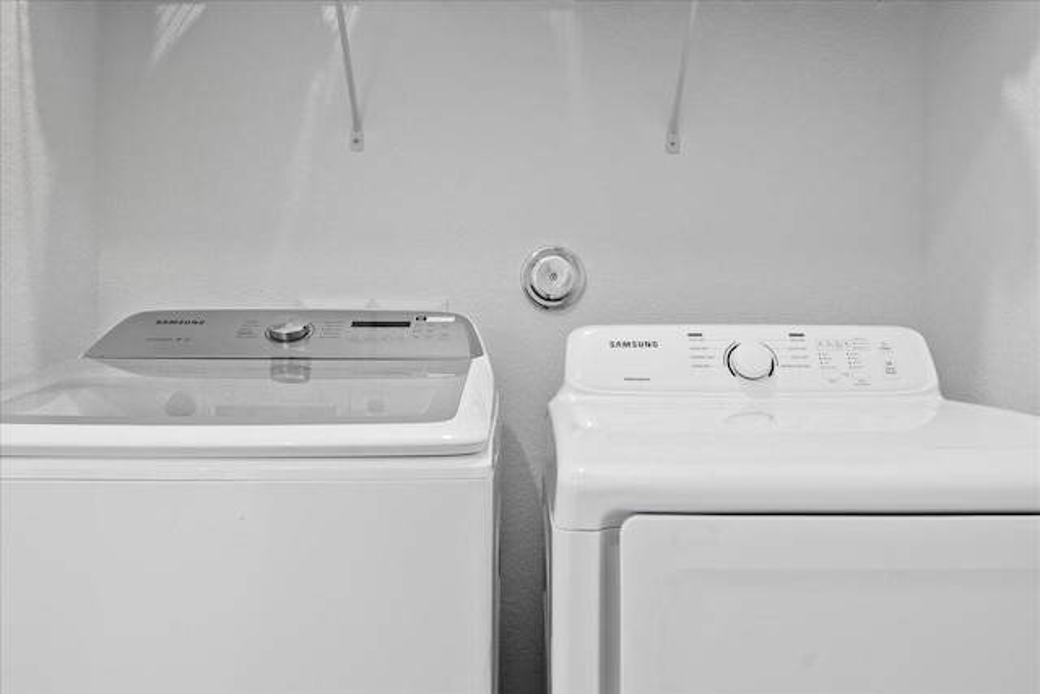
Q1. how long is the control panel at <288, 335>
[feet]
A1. I'd say 2.1 feet.

